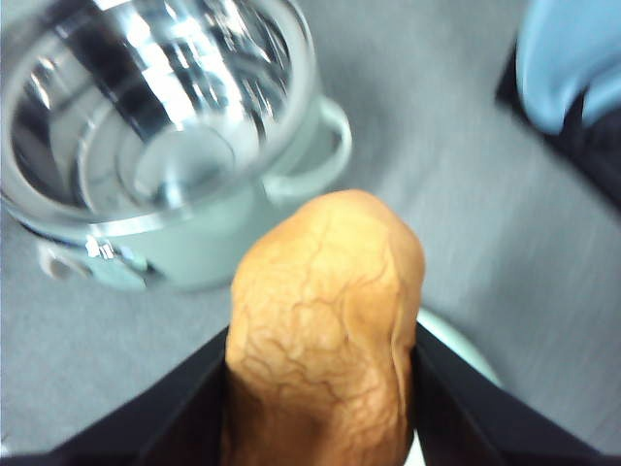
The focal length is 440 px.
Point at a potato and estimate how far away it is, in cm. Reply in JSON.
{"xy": [324, 330], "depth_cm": 9.1}
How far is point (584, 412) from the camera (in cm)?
30.9
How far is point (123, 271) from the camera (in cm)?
29.3
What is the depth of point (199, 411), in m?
0.089
